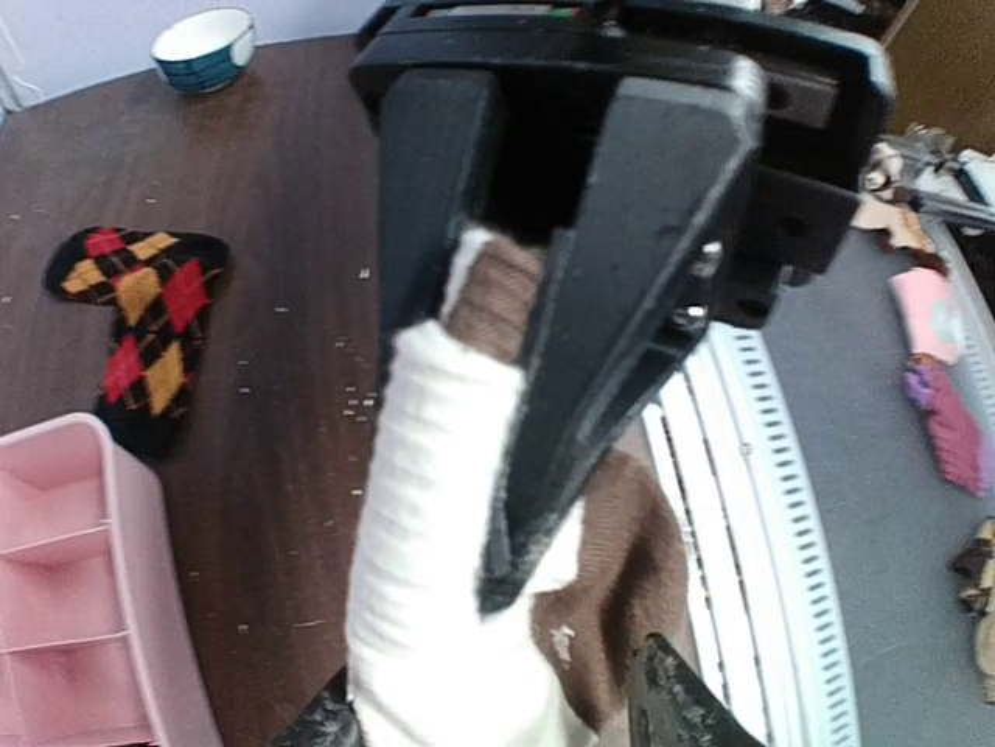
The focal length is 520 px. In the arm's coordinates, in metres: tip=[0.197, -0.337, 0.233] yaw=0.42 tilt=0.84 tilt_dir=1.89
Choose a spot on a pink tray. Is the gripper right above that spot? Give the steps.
Pink tray: at (98, 662)
Spot straight below the gripper: (516, 661)
Gap right in the image ≈ -0.252 m
Gap up in the image ≈ -0.059 m
Image right, in the arm's axes = (cos(yaw), sin(yaw)) = (cos(0.42), sin(0.42)) = (0.913, 0.408)
Image up, in the arm's axes = (-sin(yaw), cos(yaw)) = (-0.408, 0.913)
Move = gap right × image right + gap up × image up = -0.252 × (0.913, 0.408) + (-0.059) × (-0.408, 0.913) = (-0.206, -0.157) m
New position = tip + move = (0.197, -0.337) + (-0.206, -0.157) = (-0.009, -0.494) m
Length of the move = √((-0.206)² + (-0.157)²) = 0.259 m
Lined up (within 0.02 m)? 0.259 ≥ 0.02, so no
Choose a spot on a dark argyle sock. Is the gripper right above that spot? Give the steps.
Dark argyle sock: at (160, 276)
Spot straight below the gripper: (516, 661)
Gap right in the image ≈ -0.243 m
Gap up in the image ≈ 0.215 m
Image right, in the arm's axes = (cos(yaw), sin(yaw)) = (cos(0.42), sin(0.42)) = (0.913, 0.408)
Image up, in the arm's axes = (-sin(yaw), cos(yaw)) = (-0.408, 0.913)
Move = gap right × image right + gap up × image up = -0.243 × (0.913, 0.408) + 0.215 × (-0.408, 0.913) = (-0.310, 0.097) m
New position = tip + move = (0.197, -0.337) + (-0.310, 0.097) = (-0.113, -0.240) m
Length of the move = √((-0.310)² + 0.097²) = 0.325 m
Lined up (within 0.02 m)? 0.325 ≥ 0.02, so no
